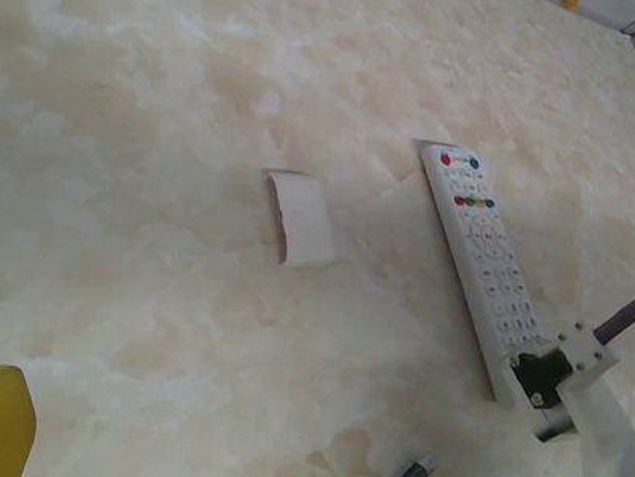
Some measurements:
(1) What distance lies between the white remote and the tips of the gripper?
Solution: I estimate 32.1 cm.
